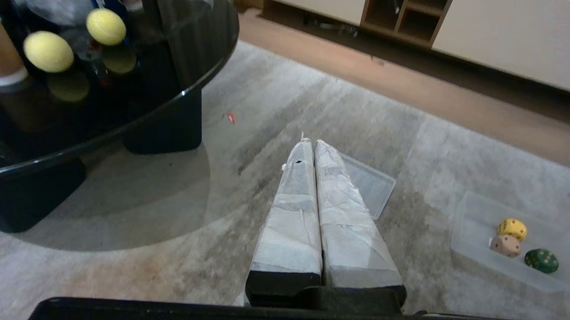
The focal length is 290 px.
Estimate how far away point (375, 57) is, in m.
1.50
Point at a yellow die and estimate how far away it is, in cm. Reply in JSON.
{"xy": [513, 228], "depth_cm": 78.9}
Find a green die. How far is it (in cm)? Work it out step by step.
Pixel: (541, 259)
Opposite edges: (538, 269), (547, 249)
Apparent size = sqrt((547 - 538)**2 + (269 - 249)**2) = 22 px
Actual size ~ 5.7 cm
Depth = focal length * actual size / apparent size = 290 * 5.7 / 22 = 75.1 cm
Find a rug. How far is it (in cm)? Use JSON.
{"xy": [147, 238], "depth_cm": 77.0}
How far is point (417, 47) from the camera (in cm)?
158.9
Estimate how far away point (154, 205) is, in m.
0.84
